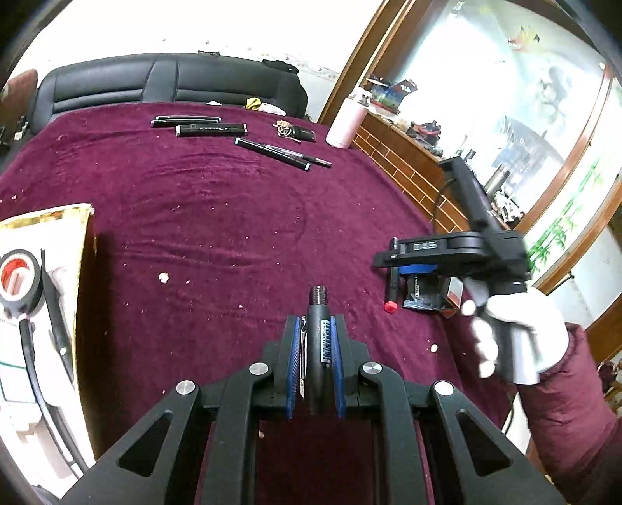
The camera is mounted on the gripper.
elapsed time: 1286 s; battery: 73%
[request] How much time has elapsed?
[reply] The elapsed time is 1286 s.
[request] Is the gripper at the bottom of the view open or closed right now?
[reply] It looks closed around a black pen or marker.
[request] What distance separates the black pen at column 317, row 342 from the camera?
[reply] 108 mm.
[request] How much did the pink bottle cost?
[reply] I can't tell its price from the photo.
[request] The spot at column 418, row 76 is how far from the pink bottle at column 345, row 122?
[reply] 1004 mm.
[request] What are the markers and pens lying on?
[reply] A dark purple cloth
[request] For this image, determine the depth of the spot at column 323, row 438.
[reply] 145 mm.
